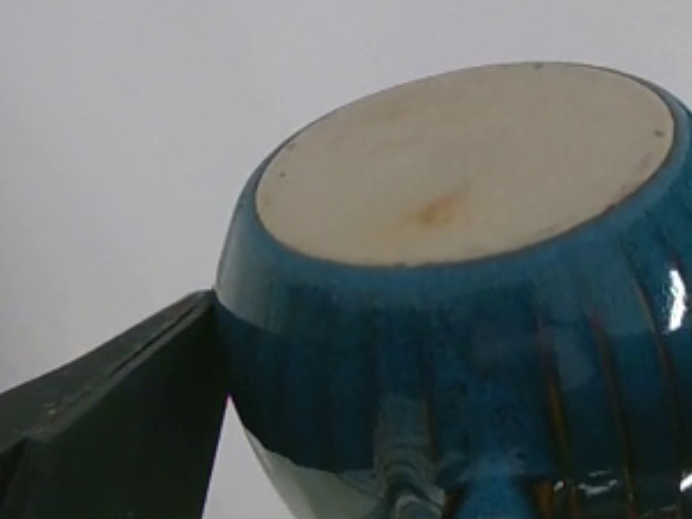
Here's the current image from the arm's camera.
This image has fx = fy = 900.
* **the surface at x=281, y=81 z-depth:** 75.1 cm.
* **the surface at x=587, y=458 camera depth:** 10.3 cm.
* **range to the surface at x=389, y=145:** 13.4 cm.
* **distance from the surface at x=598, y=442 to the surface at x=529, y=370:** 1.2 cm.
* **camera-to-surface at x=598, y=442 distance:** 10.3 cm.
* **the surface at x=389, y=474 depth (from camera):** 11.1 cm.
